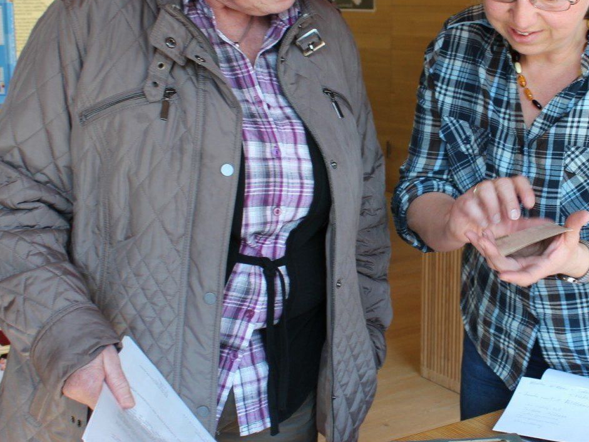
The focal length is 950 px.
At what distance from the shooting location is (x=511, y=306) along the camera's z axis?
1.61 m

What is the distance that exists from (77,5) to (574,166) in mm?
809

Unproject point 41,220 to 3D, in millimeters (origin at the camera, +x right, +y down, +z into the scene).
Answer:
(-358, -2, 1408)

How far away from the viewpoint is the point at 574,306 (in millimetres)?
1527

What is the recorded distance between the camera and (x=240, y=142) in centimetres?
140

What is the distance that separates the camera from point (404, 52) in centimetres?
731

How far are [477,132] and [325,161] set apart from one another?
323mm

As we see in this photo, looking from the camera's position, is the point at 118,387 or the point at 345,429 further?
the point at 345,429

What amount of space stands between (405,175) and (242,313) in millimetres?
409

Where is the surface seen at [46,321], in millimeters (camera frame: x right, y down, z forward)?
(-339, 138, 1365)

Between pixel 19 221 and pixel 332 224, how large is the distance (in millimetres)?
458

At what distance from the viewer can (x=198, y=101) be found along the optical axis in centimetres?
140

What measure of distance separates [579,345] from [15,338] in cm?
87

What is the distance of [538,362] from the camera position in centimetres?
160

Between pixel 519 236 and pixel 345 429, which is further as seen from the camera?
pixel 345 429

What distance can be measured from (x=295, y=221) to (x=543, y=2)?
0.51 metres

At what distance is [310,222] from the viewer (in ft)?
4.93

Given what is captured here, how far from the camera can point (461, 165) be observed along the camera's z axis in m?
1.66

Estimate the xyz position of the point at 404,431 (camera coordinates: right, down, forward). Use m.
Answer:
(0.40, 0.76, 3.46)

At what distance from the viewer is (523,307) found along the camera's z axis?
5.19 feet

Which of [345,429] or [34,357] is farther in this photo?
[345,429]
